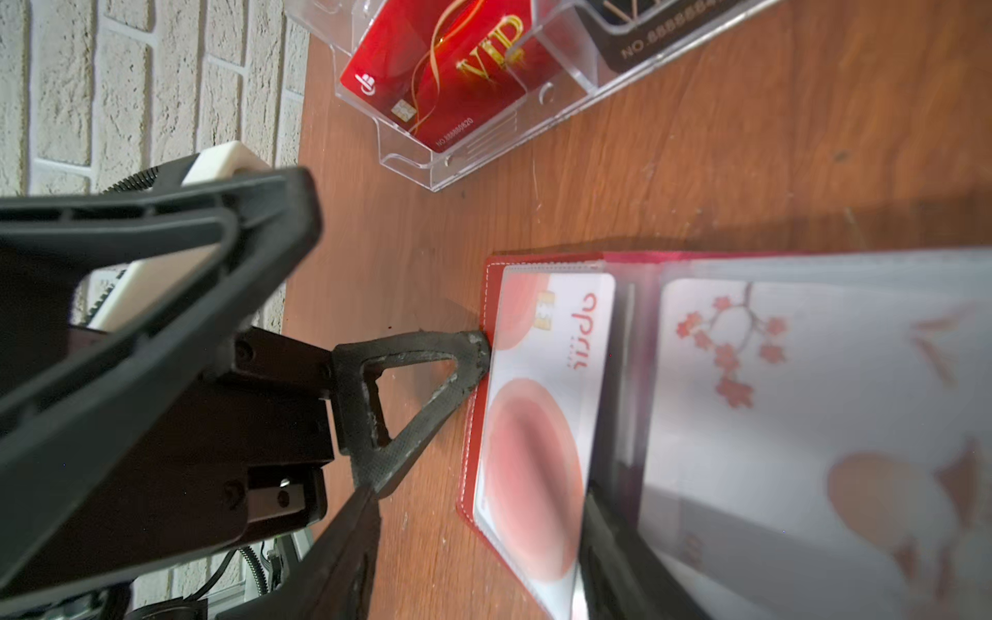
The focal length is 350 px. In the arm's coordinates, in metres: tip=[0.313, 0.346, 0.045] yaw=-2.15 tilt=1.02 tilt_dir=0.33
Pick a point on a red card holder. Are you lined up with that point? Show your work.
Red card holder: at (471, 430)
Where the gripper would land, going straight down: (524, 481)
Gap right in the image ≈ -0.046 m
Gap up in the image ≈ 0.003 m
Image right, in the arm's axes = (cos(yaw), sin(yaw)) = (cos(-2.15), sin(-2.15)) = (-0.547, -0.837)
Image up, in the arm's axes = (-sin(yaw), cos(yaw)) = (0.837, -0.547)
Move = gap right × image right + gap up × image up = -0.046 × (-0.547, -0.837) + 0.003 × (0.837, -0.547) = (0.028, 0.037) m
Goal = tip + move = (0.313, 0.346) + (0.028, 0.037) = (0.341, 0.383) m
Length of the move = √(0.028² + 0.037²) = 0.046 m
Lined up (within 0.02 m)? 0.046 ≥ 0.02, so no
